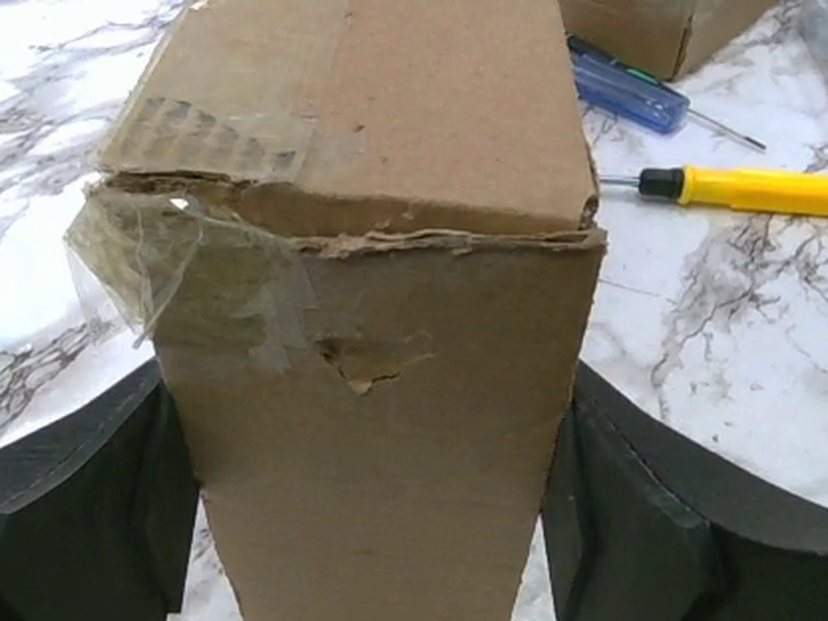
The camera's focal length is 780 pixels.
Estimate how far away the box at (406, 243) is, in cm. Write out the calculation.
Real size ≈ 6.1 cm
Edges: (105, 172), (593, 288)
Size in the image = √((593 - 105)² + (288 - 172)²) = 502 px
Distance = focal length × real size / size in the image = 780 × 6.1 / 502 = 9.5 cm
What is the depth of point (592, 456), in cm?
10.4
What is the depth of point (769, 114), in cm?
44.3
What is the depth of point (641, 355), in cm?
31.3
